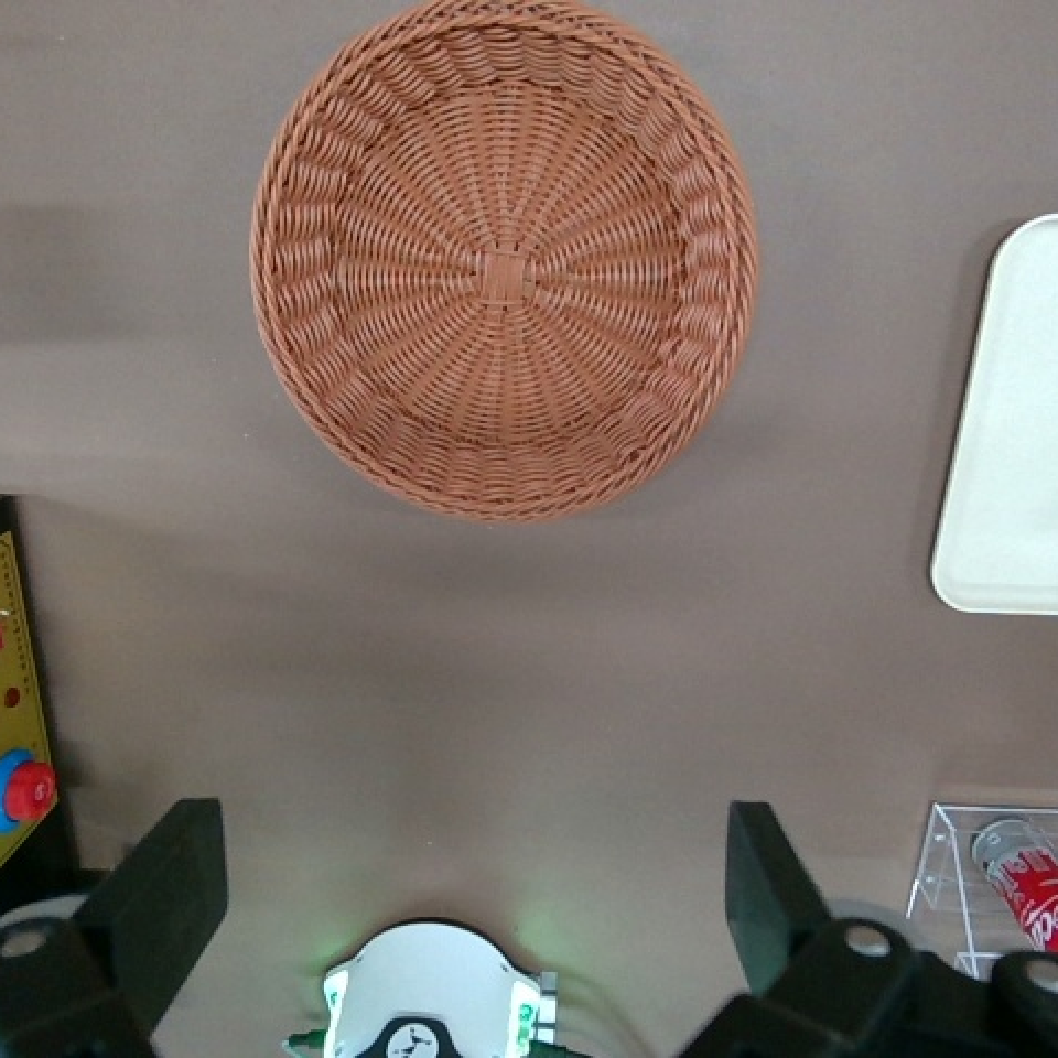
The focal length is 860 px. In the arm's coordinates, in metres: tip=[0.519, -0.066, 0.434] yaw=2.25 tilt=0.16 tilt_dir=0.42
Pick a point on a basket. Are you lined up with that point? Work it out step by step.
Basket: at (503, 232)
Going straight down, the gripper lands at: (548, 419)
Gap right in the image ≈ -0.027 m
Gap up in the image ≈ 0.118 m
Image right, in the arm's axes = (cos(yaw), sin(yaw)) = (cos(2.25), sin(2.25)) = (-0.628, 0.778)
Image up, in the arm's axes = (-sin(yaw), cos(yaw)) = (-0.778, -0.628)
Move = gap right × image right + gap up × image up = -0.027 × (-0.628, 0.778) + 0.118 × (-0.778, -0.628) = (-0.075, -0.095) m
Target = tip + move = (0.519, -0.066) + (-0.075, -0.095) = (0.444, -0.161) m
Length of the move = √((-0.075)² + (-0.095)²) = 0.121 m
Lined up (within 0.02 m)? 0.121 ≥ 0.02, so no
